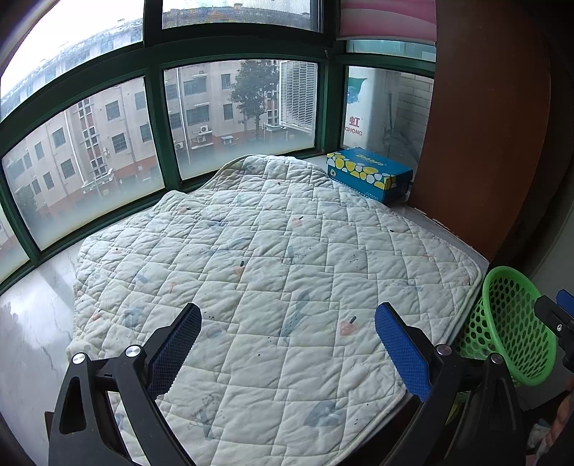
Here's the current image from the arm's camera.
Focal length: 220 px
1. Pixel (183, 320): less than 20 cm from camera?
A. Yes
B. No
A
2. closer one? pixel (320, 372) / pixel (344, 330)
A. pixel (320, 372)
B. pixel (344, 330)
A
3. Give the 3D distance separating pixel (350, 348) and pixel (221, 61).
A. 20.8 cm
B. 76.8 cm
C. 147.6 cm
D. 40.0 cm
B
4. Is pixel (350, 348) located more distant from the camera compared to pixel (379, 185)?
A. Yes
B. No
B
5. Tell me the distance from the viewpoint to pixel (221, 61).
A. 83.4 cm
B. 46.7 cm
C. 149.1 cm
B
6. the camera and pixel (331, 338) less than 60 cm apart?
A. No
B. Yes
B
